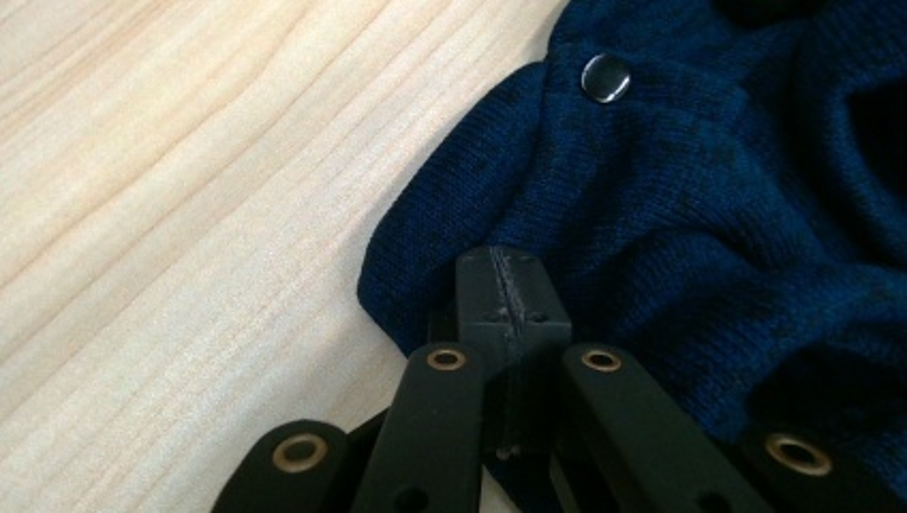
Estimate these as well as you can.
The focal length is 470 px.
distance from camera to the shiny metal snap button (cm) ... 11.6
width of the shiny metal snap button (cm) ... 1.2
the garment camera distance (cm) ... 10.3
